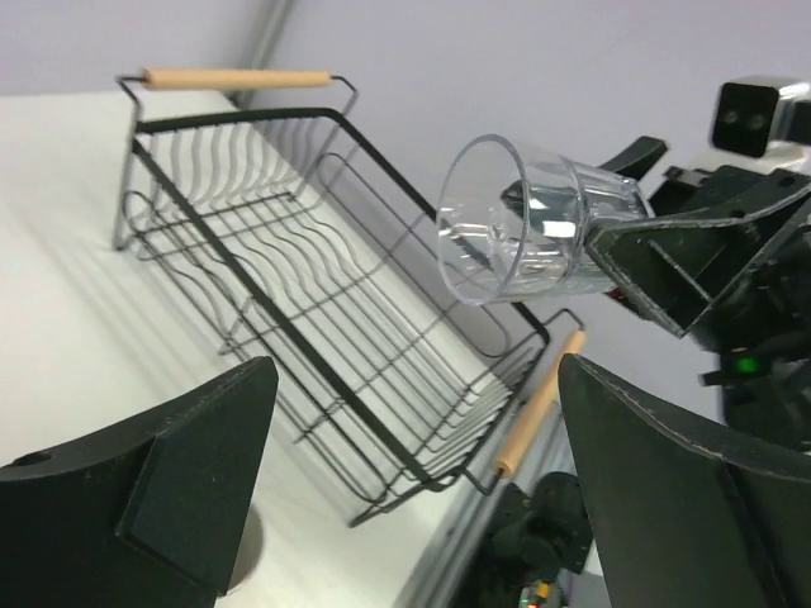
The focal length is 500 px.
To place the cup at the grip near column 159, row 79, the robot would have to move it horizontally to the left in the image.
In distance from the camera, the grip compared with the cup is farther.
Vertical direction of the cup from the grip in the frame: down
